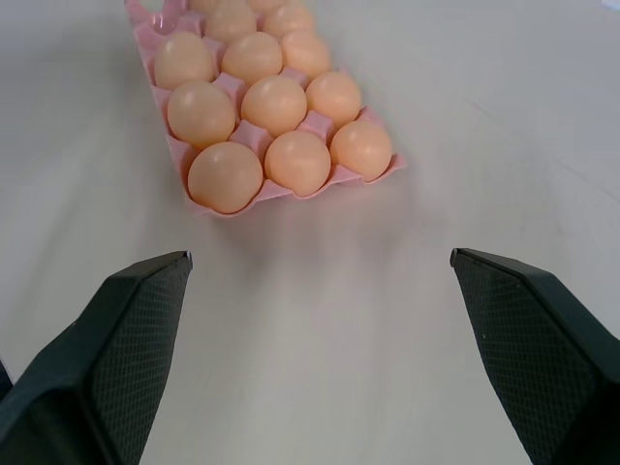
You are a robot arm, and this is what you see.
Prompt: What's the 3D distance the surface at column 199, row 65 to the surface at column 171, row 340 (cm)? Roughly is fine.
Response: From the surface at column 199, row 65 to the surface at column 171, row 340 it is 20 centimeters.

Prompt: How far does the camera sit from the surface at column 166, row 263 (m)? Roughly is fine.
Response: The estimated depth of the surface at column 166, row 263 from the camera is 0.09 meters.

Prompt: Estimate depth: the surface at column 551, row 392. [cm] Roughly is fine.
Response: The distance from the camera to the surface at column 551, row 392 is 6 centimeters.

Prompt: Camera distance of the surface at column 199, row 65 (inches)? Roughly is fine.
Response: From the lens, the surface at column 199, row 65 is about 9 inches away.

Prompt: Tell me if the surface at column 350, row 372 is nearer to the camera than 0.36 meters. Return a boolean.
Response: True

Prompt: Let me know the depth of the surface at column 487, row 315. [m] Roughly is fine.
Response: Along the camera's viewing axis, the surface at column 487, row 315 is 0.09 meters out.

